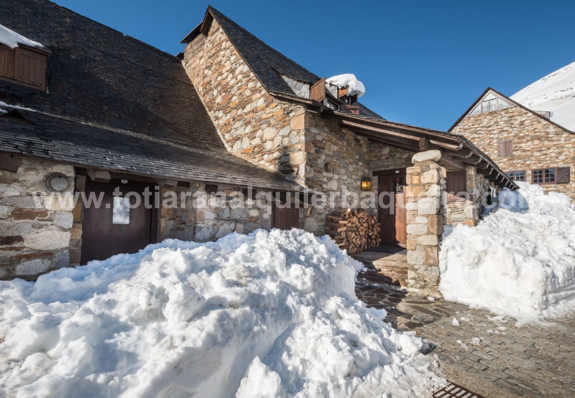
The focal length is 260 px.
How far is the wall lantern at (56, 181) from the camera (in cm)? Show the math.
Edge pixels: (46, 182), (70, 182)
Physical size ≈ 35.9 cm
Size in the image = 70 - 46 = 24 px
Depth = focal length * physical size / size in the image = 260 * 35.9 / 24 = 388.9 cm
